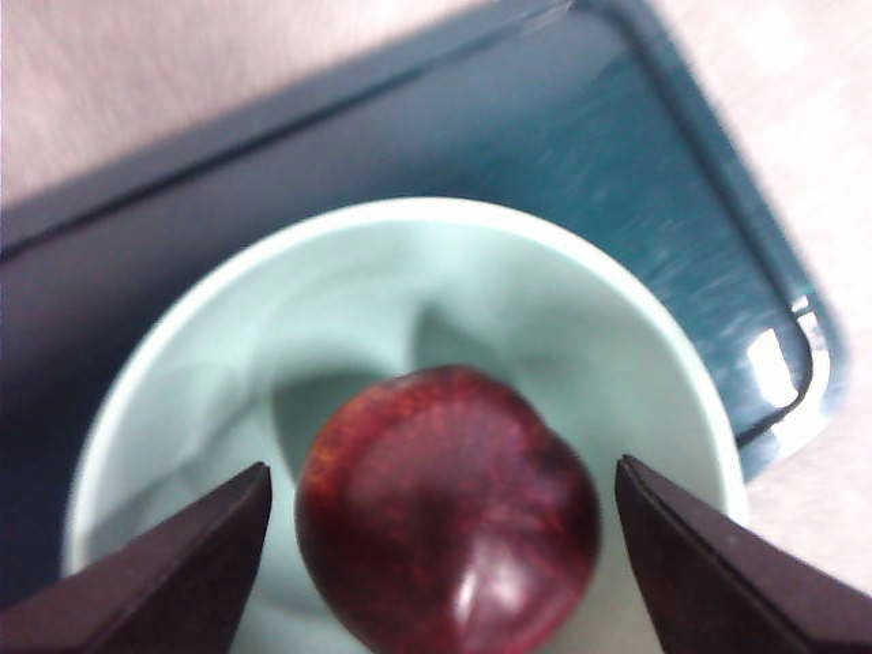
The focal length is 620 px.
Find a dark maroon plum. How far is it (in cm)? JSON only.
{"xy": [450, 514], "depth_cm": 10.6}
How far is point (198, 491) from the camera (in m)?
0.14
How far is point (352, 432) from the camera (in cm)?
12.0
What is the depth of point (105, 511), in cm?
10.5
